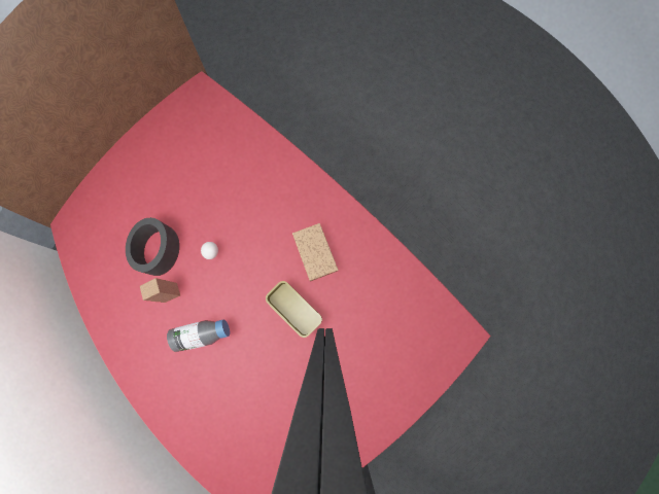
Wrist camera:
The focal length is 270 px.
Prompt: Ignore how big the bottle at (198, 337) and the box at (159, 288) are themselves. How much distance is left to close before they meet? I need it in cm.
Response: 5.3 cm

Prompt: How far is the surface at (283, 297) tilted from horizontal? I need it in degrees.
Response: 0°

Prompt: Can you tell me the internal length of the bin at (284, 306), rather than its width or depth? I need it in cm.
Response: 8.7 cm

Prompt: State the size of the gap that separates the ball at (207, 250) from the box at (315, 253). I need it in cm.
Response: 13.5 cm

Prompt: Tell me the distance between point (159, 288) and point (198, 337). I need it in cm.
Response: 10.1 cm

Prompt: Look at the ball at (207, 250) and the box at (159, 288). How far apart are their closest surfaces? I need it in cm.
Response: 7.7 cm

